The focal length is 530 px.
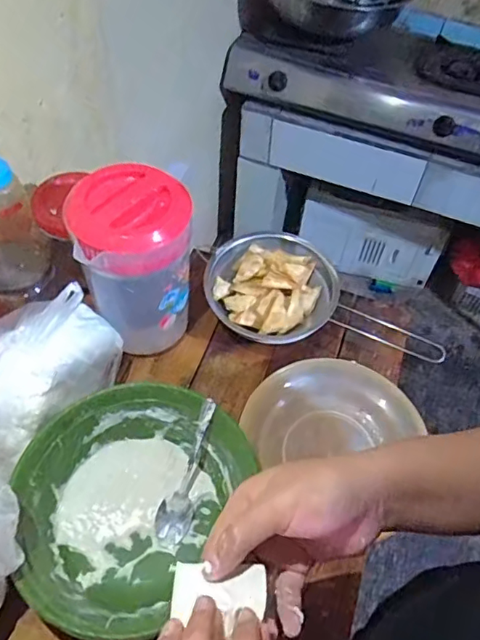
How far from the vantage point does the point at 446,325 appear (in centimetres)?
177.0

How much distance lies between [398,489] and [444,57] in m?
1.436

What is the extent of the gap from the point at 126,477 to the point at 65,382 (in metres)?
0.129

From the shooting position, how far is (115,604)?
1.776 ft

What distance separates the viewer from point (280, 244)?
735mm

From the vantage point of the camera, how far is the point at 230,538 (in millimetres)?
307

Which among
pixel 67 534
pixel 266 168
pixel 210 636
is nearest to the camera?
pixel 210 636

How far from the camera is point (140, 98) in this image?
153.9cm

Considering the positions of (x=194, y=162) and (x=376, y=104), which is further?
(x=194, y=162)

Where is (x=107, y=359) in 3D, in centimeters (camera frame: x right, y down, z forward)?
(-15.2, 4.5, 62.7)

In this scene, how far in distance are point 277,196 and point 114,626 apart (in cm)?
127.1

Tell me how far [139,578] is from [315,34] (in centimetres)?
126.5

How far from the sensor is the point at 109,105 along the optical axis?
153.5 centimetres

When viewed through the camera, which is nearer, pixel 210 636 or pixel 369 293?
pixel 210 636

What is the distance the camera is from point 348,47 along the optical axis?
1301mm

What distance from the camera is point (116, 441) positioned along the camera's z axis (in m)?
0.630

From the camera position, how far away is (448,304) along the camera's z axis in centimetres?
179.2

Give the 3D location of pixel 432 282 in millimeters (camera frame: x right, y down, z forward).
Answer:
(659, -131, 1791)

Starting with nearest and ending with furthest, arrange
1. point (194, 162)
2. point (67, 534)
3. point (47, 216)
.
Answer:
point (67, 534)
point (47, 216)
point (194, 162)

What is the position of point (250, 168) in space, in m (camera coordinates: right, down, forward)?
(0.032, -0.438, 1.525)

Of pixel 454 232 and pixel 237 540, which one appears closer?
pixel 237 540

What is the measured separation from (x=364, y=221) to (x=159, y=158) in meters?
0.676

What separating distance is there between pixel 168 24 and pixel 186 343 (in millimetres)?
1081
